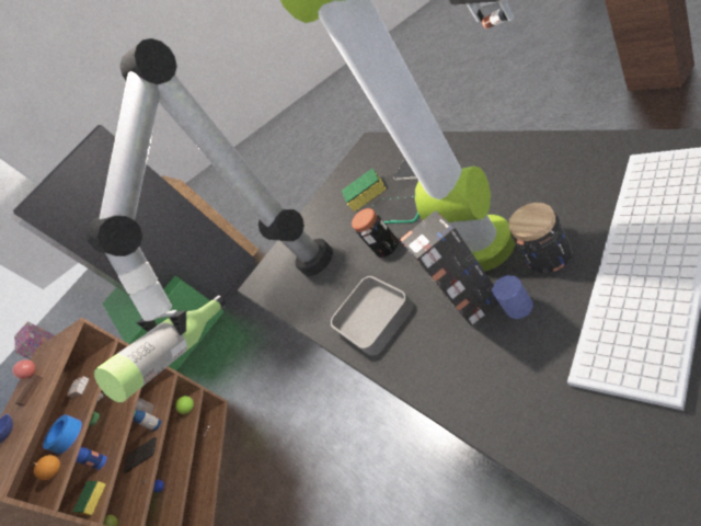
Q1. Estimate how far from the lens the phone at <397, 209> is. Answer in centimetres. A rough figure will do.
A1. 110 cm

Q2. In this picture, how far from the camera is the cylinder at <513, 297>, in centimetres? A rough figure will do.
A2. 71 cm

Q3. For this image, determine the depth of the jar at <540, 238>. Answer in centimetres. A rough figure will do.
A3. 71 cm

Q4. What's the camera's distance to the surface at <685, 275>, in centimetres? A rough figure will do.
A4. 62 cm

Q5. Guess how far the keyboard at <647, 286> is from the lens. Answer in centimetres. A rough figure will do.
A5. 64 cm

Q6. From where the camera stands, is the surface at <569, 157> or the surface at <467, 425> closer?
A6. The surface at <467, 425>

Q7. So how far away from us is the surface at <552, 265> in this picture, in centimetres? A rough figure will do.
A7. 74 cm

